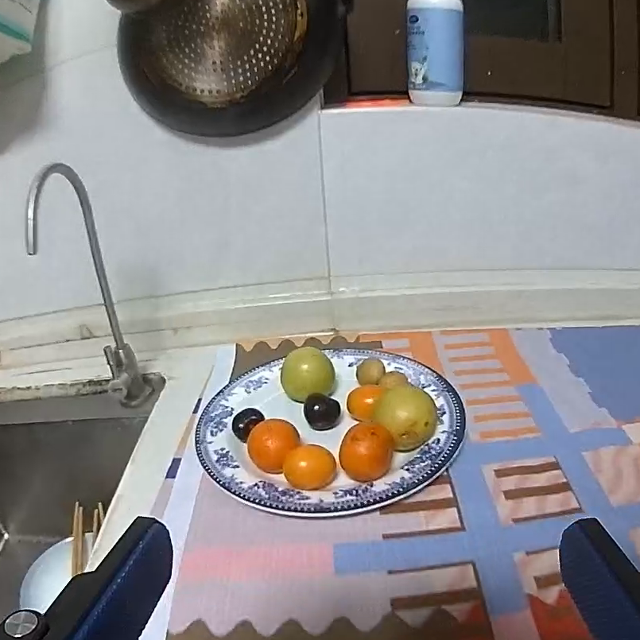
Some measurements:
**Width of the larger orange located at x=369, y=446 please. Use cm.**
3.7 cm

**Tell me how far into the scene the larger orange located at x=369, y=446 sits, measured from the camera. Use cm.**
32.7 cm

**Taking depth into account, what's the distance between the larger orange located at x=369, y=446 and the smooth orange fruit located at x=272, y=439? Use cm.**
7.1 cm

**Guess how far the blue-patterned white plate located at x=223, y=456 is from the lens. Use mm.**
361 mm

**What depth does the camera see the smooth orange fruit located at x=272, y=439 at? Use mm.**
344 mm

